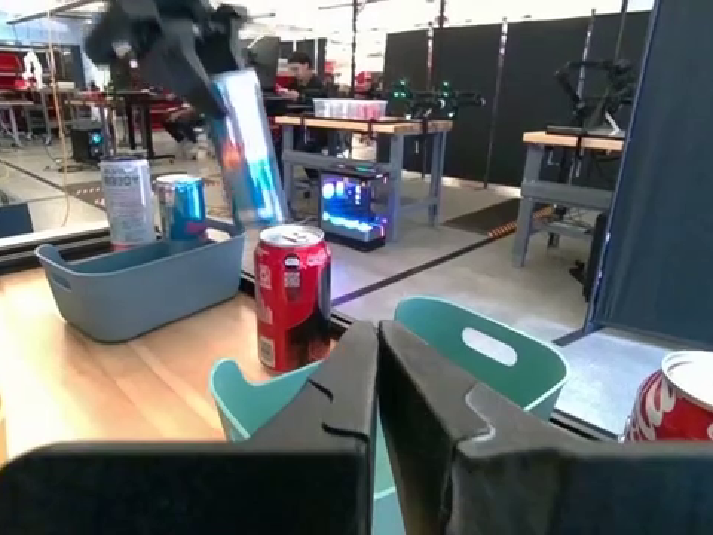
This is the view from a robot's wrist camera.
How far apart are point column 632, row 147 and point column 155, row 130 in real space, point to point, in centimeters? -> ~454.8 centimeters
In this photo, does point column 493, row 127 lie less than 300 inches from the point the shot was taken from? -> Yes
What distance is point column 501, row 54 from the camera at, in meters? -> ~4.538 meters
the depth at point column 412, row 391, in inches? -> ~3.1 inches
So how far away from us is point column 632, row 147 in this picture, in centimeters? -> ~213.7 centimeters
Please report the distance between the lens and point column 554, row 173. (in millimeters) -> ~3115 millimeters
